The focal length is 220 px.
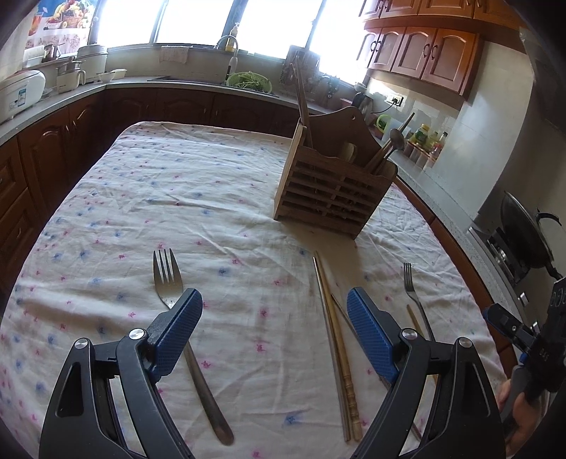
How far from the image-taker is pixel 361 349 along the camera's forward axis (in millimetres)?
195

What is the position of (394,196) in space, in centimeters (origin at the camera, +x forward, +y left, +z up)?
(54.7, -34.8, 10.0)

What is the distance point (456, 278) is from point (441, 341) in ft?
0.69

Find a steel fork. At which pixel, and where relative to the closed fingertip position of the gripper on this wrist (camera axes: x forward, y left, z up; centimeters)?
(196,373), offset (1.0, 6.1, -7.8)

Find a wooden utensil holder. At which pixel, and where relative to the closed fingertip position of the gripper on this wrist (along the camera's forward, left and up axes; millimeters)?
[332, 186], offset (152, -81, 95)

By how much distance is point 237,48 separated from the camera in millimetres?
1141

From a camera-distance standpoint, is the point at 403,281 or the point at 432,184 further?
the point at 432,184

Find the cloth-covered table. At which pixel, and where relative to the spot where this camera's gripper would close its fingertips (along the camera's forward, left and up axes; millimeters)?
[177,198], offset (157, 135, 82)

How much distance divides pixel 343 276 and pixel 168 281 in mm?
208

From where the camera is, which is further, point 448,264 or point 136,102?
point 136,102

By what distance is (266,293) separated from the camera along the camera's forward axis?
0.22 meters

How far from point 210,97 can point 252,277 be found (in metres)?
1.14

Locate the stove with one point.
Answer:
(502, 254)

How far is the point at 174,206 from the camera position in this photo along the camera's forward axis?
10.83 inches

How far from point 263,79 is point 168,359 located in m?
1.56

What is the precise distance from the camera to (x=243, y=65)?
1.28 m

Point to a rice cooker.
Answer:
(17,91)

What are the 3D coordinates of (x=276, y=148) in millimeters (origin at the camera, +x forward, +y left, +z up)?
(512, -10, 206)

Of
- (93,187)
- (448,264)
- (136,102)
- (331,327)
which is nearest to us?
(331,327)

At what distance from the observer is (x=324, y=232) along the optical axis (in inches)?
12.91

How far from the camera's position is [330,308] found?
0.742 ft

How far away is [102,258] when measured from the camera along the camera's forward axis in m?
0.18
